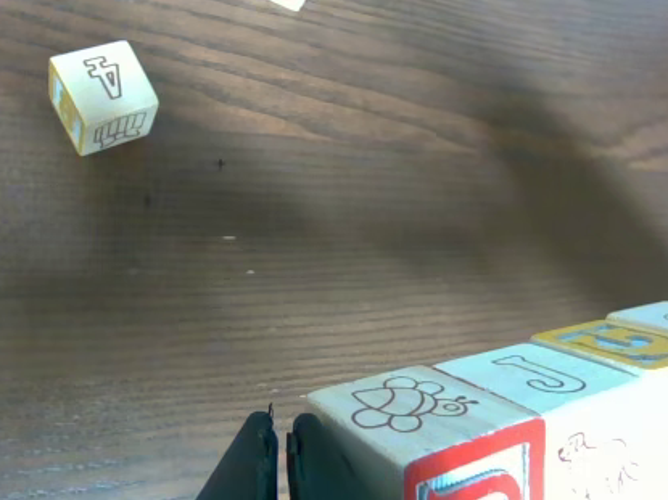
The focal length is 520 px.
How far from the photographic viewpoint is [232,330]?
21.5 centimetres

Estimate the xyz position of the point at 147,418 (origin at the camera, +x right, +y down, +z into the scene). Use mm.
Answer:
(-71, 64, 190)

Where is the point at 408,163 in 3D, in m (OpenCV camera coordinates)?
(0.039, -0.047, 0.287)

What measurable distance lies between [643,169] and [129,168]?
35.5 centimetres

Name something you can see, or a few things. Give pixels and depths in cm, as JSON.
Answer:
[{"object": "red block", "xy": [474, 489], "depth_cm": 8.2}]

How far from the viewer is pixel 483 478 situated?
84mm

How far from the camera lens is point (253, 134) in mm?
246

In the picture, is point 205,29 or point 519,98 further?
point 519,98

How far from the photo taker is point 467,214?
0.978 ft

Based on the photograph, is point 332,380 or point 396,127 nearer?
point 332,380

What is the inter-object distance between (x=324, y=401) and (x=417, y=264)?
18.2 centimetres

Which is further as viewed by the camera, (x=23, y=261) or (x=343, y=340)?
(x=343, y=340)

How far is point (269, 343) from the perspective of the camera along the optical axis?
222 millimetres

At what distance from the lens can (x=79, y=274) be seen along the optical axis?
0.628 ft

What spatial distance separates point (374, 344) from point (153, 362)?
101 millimetres

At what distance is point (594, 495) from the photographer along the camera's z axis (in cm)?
9.8

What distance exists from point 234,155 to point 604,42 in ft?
1.071

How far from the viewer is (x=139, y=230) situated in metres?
0.207
